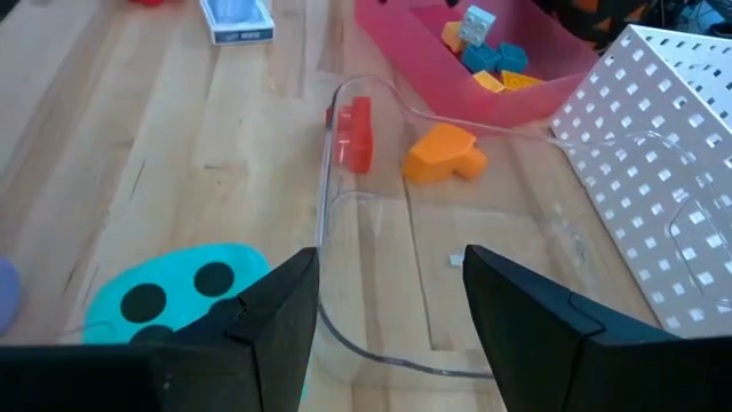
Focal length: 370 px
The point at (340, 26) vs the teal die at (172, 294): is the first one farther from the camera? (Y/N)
Y.

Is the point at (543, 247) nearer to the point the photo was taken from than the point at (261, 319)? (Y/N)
N.

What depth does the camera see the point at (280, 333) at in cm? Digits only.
7.1

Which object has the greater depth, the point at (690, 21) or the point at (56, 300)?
point at (690, 21)

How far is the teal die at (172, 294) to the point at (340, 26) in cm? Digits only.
38.9

